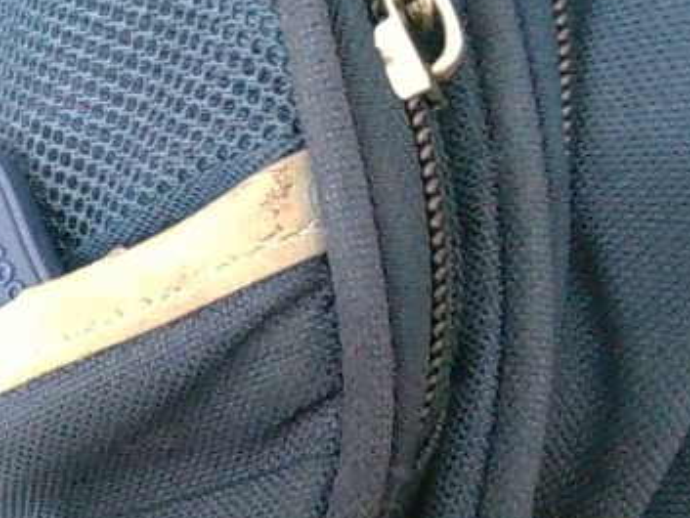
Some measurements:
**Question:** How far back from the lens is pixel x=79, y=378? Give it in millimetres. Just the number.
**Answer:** 77

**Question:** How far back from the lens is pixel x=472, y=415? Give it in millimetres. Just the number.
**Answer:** 76

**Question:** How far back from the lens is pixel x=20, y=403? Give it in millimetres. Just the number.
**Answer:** 80

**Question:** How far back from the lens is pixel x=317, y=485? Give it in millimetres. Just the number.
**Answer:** 74

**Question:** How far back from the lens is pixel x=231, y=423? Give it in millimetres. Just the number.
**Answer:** 76

